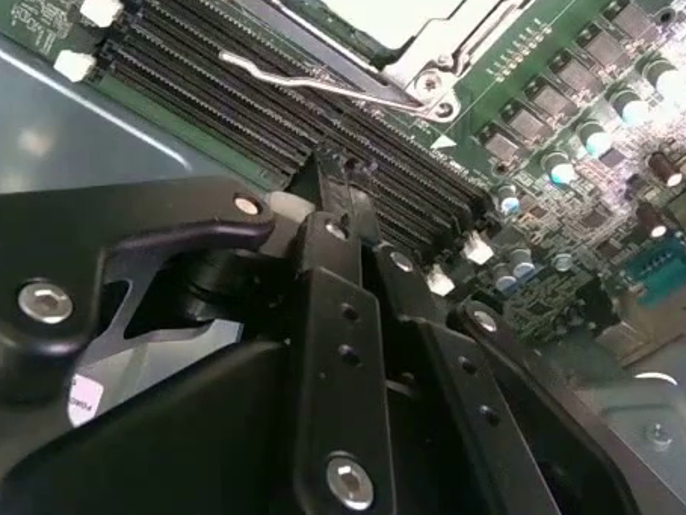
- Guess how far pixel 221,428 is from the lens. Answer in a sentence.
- It's roughly 2.8 inches from the lens.
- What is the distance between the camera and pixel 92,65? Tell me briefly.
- 6.8 inches.
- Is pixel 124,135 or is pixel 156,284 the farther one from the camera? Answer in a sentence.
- It would be pixel 124,135.
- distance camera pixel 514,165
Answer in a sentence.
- I'd say 8.4 inches.
